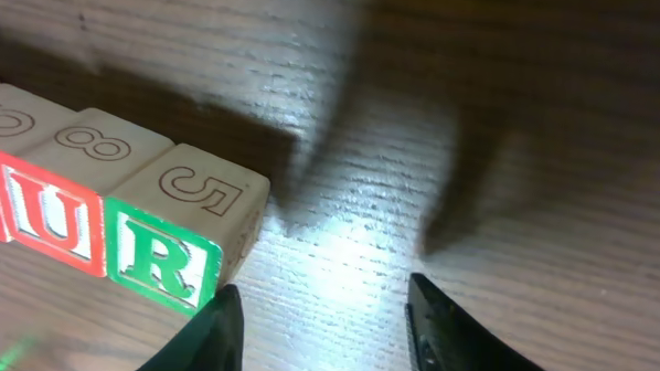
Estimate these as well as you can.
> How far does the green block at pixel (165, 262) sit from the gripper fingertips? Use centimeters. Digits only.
4.0
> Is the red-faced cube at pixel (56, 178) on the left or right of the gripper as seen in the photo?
left
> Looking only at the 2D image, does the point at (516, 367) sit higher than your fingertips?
no
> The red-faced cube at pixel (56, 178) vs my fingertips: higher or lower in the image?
higher
